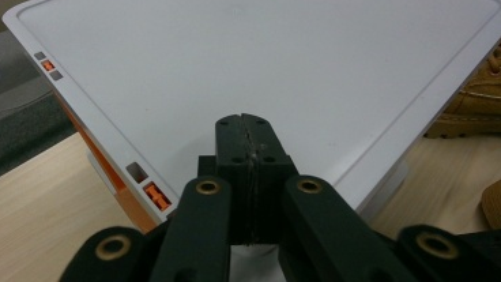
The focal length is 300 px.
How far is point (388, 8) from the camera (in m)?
0.183
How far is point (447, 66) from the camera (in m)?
0.137
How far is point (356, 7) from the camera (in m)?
0.188
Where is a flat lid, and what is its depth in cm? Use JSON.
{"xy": [268, 51], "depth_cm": 16.2}
